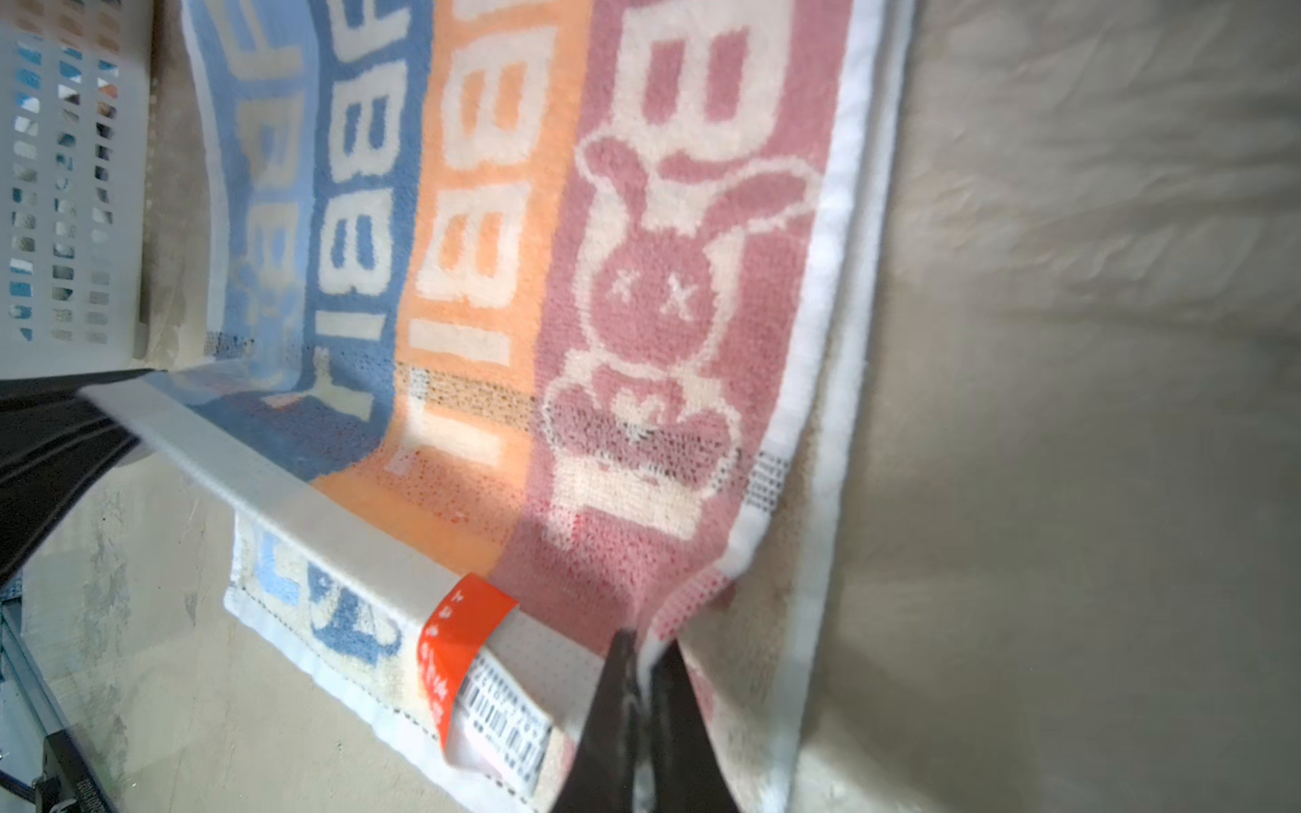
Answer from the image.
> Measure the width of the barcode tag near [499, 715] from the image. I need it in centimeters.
I'd say 1.5 centimeters.
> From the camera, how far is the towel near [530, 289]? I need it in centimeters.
12.3 centimeters from the camera.
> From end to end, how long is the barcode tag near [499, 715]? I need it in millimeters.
Best guess, 23 millimeters.
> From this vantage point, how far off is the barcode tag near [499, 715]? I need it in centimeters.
Roughly 9.4 centimeters from the viewpoint.
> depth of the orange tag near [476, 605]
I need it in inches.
Roughly 4.2 inches.
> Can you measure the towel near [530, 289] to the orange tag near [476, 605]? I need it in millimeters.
Roughly 75 millimeters in a straight line.
